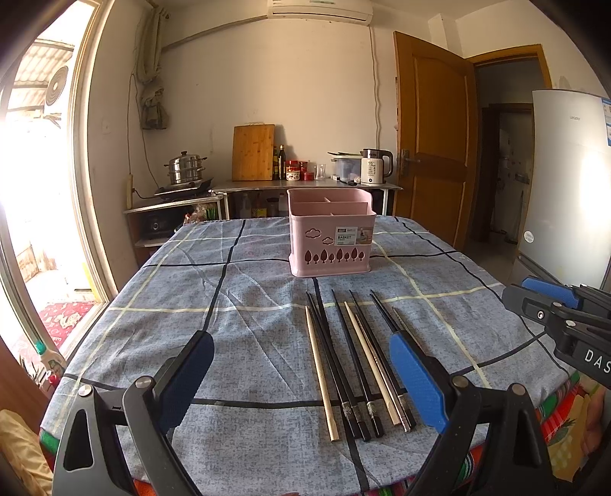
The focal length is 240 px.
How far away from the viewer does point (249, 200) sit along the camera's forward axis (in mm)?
1640

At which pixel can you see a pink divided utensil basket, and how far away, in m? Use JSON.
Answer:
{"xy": [329, 233], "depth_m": 0.387}

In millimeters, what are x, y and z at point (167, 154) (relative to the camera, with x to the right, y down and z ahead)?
(-1089, -906, 1506)

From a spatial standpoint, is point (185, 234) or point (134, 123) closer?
point (185, 234)

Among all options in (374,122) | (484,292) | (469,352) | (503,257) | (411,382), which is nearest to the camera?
(411,382)

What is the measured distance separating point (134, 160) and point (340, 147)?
5.109 ft

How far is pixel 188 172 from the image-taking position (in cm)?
132.8

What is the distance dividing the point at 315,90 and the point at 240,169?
2.819 feet

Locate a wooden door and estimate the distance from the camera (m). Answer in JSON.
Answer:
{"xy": [432, 137], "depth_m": 1.304}

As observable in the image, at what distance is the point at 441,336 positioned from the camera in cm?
26.4

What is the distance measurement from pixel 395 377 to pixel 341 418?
77 mm

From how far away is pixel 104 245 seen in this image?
1.045m

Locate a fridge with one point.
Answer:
(569, 183)

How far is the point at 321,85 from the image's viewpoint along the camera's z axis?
1403 mm

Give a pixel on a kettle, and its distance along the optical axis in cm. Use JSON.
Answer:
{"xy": [376, 168], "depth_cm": 130.6}

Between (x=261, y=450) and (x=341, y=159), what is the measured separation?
5.383 feet

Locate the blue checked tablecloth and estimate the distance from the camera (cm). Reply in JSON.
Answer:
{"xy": [248, 305], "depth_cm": 33.4}

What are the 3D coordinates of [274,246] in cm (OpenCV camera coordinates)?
(-6.2, -4.5, 51.8)

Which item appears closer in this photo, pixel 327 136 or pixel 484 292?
pixel 484 292

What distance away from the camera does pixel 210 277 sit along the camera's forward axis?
403 mm

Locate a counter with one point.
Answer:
[306, 187]

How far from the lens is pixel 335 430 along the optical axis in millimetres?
167

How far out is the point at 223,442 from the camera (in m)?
0.153
